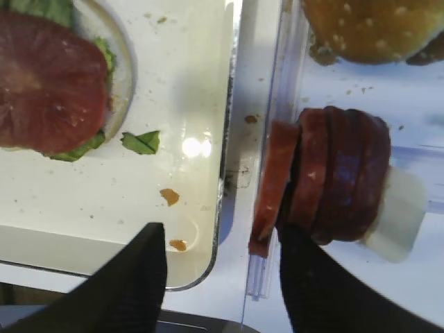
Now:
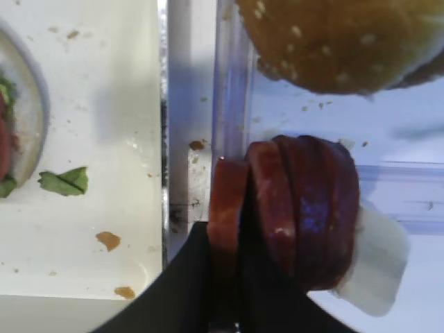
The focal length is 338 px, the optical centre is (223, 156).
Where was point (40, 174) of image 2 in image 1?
[123, 134]
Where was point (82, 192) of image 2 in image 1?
[154, 152]
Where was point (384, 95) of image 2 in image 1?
[422, 83]
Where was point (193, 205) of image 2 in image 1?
[243, 172]
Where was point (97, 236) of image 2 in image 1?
[161, 192]
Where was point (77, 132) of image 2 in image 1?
[155, 101]
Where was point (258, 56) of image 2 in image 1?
[311, 44]
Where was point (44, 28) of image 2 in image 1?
[140, 14]
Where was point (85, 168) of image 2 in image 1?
[158, 132]
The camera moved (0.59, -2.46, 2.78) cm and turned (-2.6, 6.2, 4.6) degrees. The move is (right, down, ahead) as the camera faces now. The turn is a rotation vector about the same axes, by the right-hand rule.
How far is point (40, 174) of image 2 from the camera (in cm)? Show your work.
Same point in image 1: (123, 134)
Lens distortion: small
Without the rotation = (123, 134) rotated by (2.6, -6.2, -4.6) degrees = (79, 127)
Parallax in y = 127 - 174 = -47 px
Pixels from centre = 127 - 156 = -29 px
Depth = (focal length · move down - pixels from centre · move ahead) / parallax = (338 · (-2.46) - (-29) · 2.78) / (-47) = (-831.48 - (-80.62)) / (-47) = -750.86 / (-47) = 16.0 cm
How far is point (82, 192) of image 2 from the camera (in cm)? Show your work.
Same point in image 1: (154, 152)
Lens distortion: small
Without the rotation = (154, 152) rotated by (2.6, -6.2, -4.6) degrees = (114, 144)
Parallax in y = 144 - 192 = -48 px
Pixels from centre = 144 - 156 = -12 px
Depth = (focal length · move down - pixels from centre · move ahead) / parallax = (338 · (-2.46) - (-12) · 2.78) / (-48) = (-831.48 - (-33.36)) / (-48) = -798.12 / (-48) = 16.6 cm
